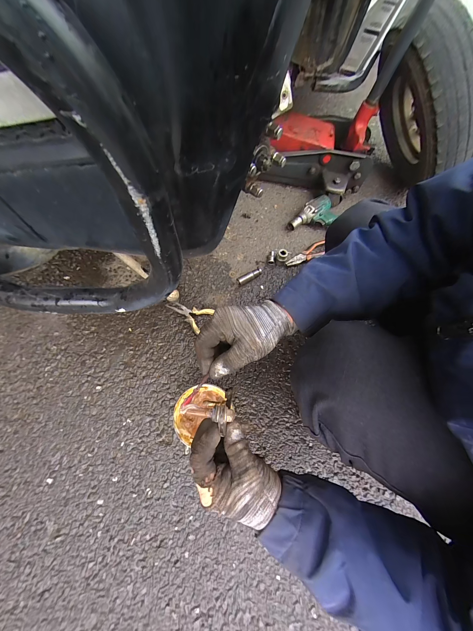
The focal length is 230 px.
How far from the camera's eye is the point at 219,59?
0.122 meters

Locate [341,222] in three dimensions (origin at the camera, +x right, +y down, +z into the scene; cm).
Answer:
(20.6, -18.4, 44.4)

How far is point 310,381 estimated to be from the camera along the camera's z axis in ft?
0.781

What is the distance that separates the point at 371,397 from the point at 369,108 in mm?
885

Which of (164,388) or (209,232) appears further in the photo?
(164,388)

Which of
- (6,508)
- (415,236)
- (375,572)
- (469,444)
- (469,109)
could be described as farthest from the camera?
(469,109)

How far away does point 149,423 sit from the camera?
530mm

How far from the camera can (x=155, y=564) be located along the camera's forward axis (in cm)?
43.9

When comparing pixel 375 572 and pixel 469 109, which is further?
pixel 469 109

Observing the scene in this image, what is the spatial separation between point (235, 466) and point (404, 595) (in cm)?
17.5

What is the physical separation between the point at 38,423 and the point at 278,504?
57.4 cm

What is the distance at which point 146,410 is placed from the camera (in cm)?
54.0

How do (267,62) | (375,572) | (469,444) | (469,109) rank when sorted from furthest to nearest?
1. (469,109)
2. (375,572)
3. (469,444)
4. (267,62)

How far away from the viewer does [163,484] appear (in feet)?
1.595

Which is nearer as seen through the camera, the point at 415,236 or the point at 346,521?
the point at 346,521

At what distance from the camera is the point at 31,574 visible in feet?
1.393

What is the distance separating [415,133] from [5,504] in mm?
1594

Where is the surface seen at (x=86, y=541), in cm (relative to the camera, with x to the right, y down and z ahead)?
(-29.6, 44.6, 44.6)

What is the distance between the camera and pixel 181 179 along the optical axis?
170 mm

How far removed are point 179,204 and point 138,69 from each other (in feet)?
0.262

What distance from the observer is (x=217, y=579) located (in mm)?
437

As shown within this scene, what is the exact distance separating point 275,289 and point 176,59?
594mm

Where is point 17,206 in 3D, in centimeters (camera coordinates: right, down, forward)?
(-19.3, -9.6, 19.9)
